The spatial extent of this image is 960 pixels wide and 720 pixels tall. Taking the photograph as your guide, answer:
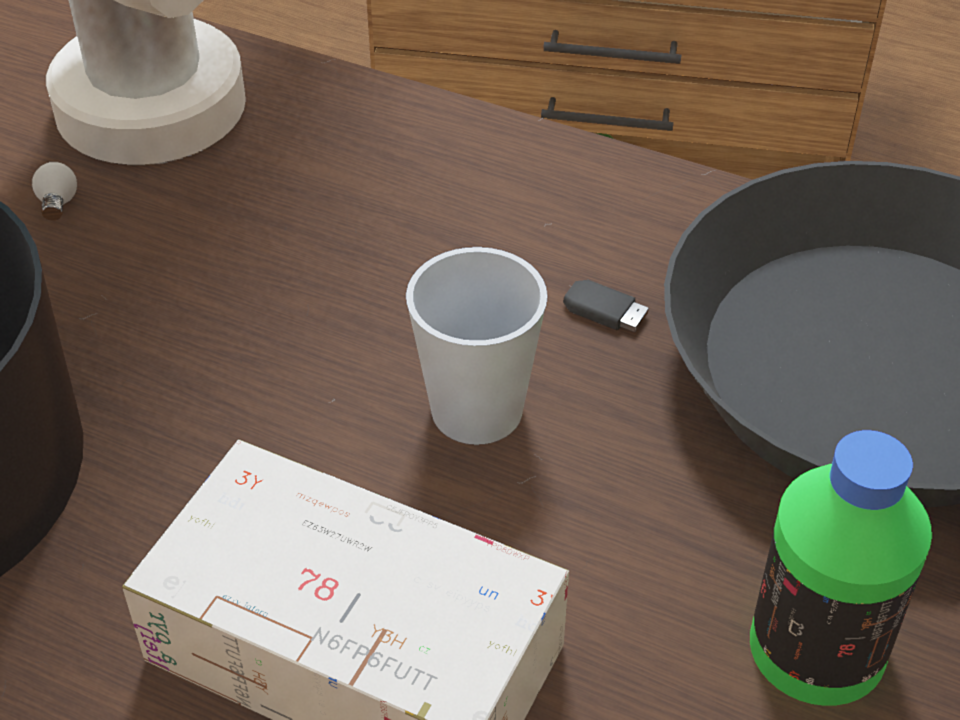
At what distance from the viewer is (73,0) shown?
0.875 m

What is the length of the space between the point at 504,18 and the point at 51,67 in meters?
0.889

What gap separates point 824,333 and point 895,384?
0.162 feet

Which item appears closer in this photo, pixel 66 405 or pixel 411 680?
pixel 411 680

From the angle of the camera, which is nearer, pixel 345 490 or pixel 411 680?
pixel 411 680

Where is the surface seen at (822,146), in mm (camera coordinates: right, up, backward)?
(415, 258, -1802)

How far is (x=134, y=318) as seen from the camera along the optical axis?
0.830m

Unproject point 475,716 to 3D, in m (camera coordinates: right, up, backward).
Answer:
(-0.002, -0.142, -0.591)

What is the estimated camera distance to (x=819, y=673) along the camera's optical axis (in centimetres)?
64.4

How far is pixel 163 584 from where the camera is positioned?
24.98 inches

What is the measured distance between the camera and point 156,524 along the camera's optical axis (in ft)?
2.399

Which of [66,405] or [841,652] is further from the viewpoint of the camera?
[66,405]

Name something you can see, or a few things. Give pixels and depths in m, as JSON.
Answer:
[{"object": "box", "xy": [342, 602], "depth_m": 0.628}, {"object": "bulb", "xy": [54, 188], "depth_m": 0.876}]

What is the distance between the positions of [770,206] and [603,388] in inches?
6.02

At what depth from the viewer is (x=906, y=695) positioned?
665 millimetres

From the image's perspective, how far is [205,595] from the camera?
631mm

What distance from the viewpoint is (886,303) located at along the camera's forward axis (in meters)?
0.832

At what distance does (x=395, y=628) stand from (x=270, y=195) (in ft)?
1.197
